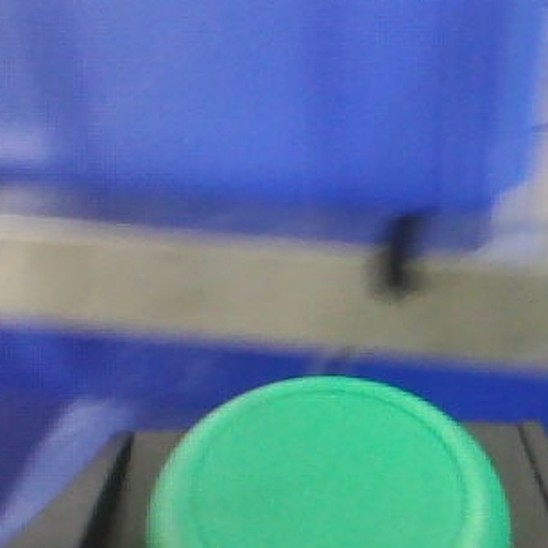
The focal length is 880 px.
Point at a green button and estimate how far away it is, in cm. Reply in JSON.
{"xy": [328, 527], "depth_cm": 8.5}
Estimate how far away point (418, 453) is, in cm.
9.3
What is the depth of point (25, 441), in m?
0.933
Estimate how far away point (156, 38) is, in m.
0.407
